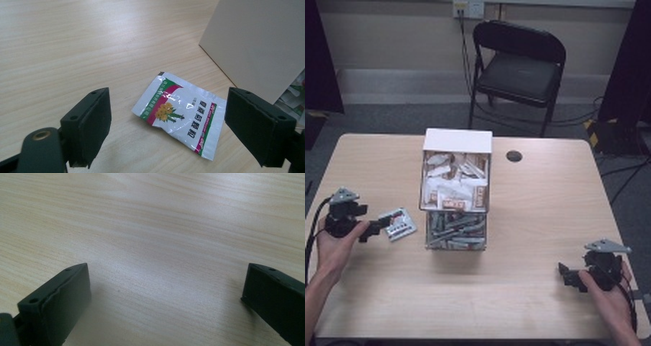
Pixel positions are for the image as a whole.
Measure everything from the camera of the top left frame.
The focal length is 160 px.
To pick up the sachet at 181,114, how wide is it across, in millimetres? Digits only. 86
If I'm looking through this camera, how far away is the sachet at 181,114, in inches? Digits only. 6.1
